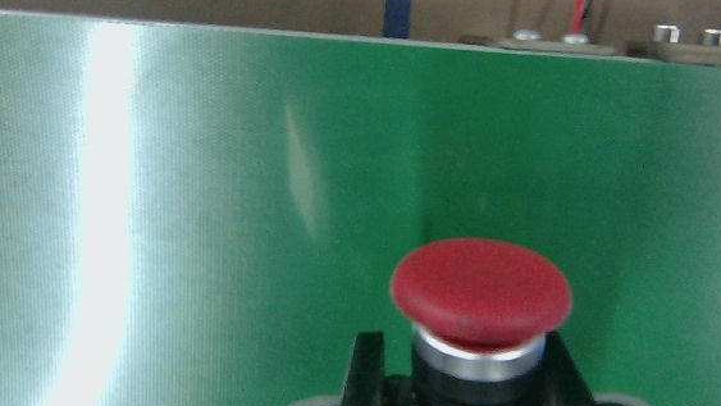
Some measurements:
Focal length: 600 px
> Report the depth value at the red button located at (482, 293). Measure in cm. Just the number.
13.3
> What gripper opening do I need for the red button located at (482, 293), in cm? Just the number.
4.1
